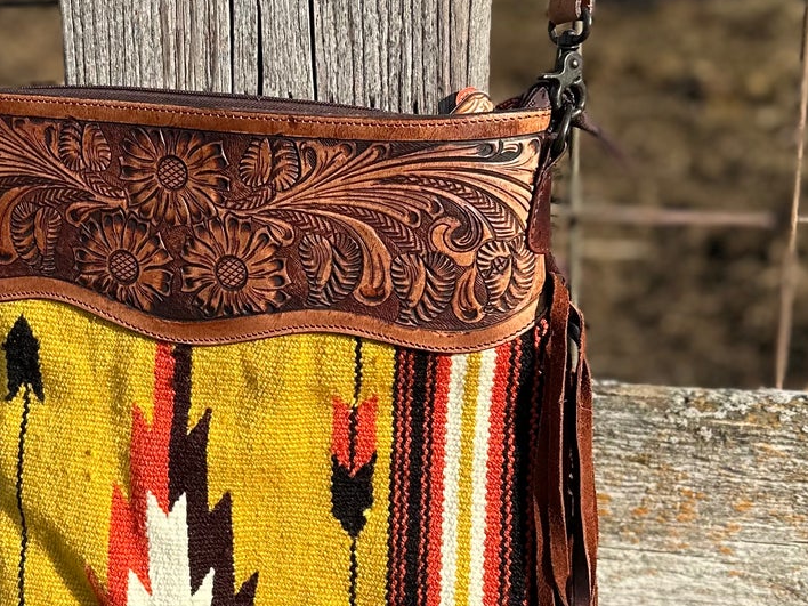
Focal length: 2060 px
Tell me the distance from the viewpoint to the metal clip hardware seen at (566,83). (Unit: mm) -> Its depth is about 774 millimeters.
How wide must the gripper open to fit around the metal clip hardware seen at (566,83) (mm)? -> roughly 16 millimeters
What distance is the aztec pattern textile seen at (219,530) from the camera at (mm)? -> The aztec pattern textile seen at (219,530) sits about 833 millimeters away.
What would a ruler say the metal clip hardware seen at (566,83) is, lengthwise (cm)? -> 5.5 centimeters.
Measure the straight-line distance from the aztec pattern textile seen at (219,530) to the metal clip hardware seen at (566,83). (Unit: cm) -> approx 22.5 centimeters
